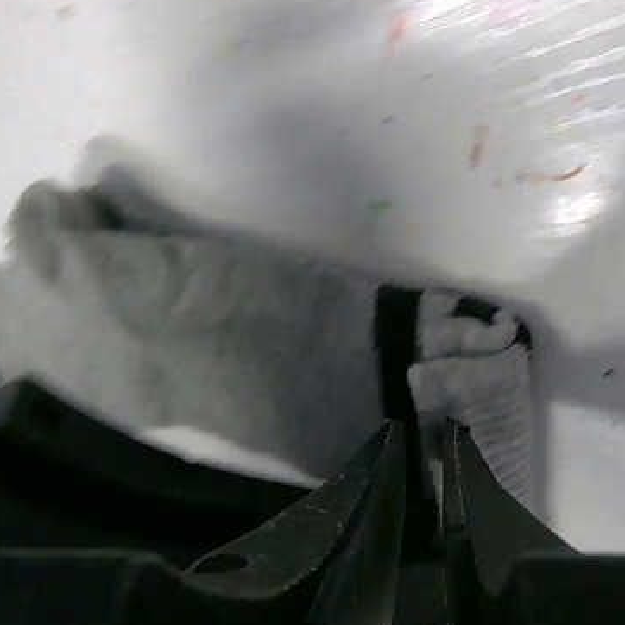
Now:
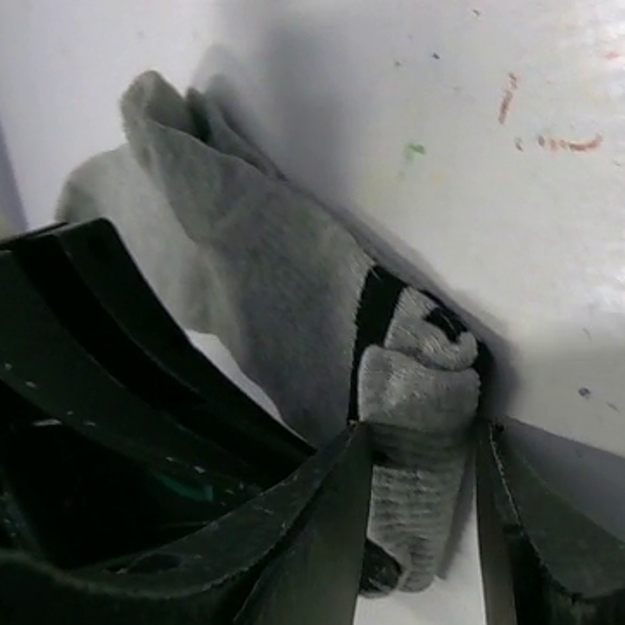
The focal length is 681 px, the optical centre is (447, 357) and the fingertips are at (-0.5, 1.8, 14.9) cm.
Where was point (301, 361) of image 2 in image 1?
[312, 410]
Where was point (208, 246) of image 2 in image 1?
[161, 337]
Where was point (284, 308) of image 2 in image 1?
[276, 366]
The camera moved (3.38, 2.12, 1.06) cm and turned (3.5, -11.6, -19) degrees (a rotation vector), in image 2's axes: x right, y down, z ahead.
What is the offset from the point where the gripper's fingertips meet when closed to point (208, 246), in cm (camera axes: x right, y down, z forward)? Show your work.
In image 1: (161, 337)
Lens distortion: small
Without the rotation = (161, 337) rotated by (-3.5, 11.6, 19) degrees = (324, 313)
Parallax in x = 324 - 208 = 116 px
Pixels from centre = 324 - 447 = -123 px
Depth = (focal length * move right - pixels from centre * move ahead) / parallax = (681 * 3.38 - (-123) * 1.06) / 116 = (2301.78 - (-130.38)) / 116 = 2432.16 / 116 = 21.0 cm
Right of the camera = (x - centre x) * depth / focal length = (208 - 447) * 21.0 / 681 = -7.4 cm
Down from the camera = (y - centre y) * depth / focal length = (246 - 357) * 21.0 / 681 = -3.4 cm
From the fingertips = (right, down, depth) - fingertips = (-7.4, -3.4, 21.0) - (-0.5, 1.8, 14.9) = (-6.9, -5.2, 6.1) cm
Between the fingers? no
